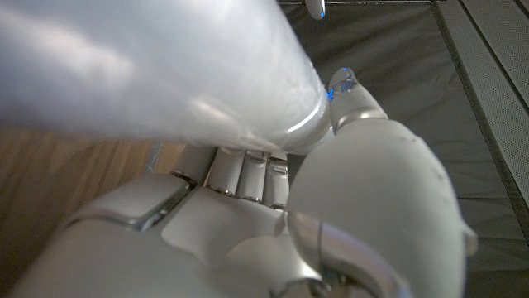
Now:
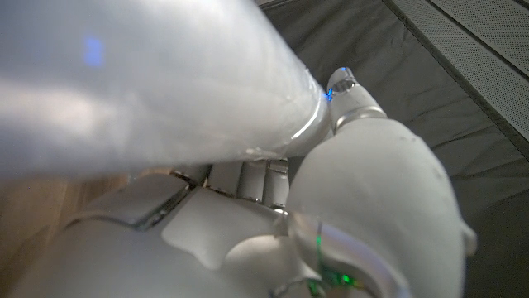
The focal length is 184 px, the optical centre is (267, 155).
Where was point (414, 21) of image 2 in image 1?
[467, 67]
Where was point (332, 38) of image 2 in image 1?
[379, 55]
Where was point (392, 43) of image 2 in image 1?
[436, 81]
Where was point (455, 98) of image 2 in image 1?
[478, 159]
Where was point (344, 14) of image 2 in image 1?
[399, 34]
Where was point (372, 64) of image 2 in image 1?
[409, 95]
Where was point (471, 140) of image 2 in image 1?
[479, 204]
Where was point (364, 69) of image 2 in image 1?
[397, 97]
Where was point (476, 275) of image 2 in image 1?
out of view
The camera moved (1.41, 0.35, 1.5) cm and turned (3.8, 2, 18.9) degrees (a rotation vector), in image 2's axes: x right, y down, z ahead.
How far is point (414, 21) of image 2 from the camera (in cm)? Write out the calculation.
Same point in image 1: (467, 67)
Lens distortion: small, but non-square pixels can throw off triangulation
Depth ≈ 69.1 cm
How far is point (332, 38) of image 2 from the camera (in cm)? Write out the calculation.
Same point in image 1: (379, 55)
Lens distortion: small, but non-square pixels can throw off triangulation
Depth ≈ 71.0 cm
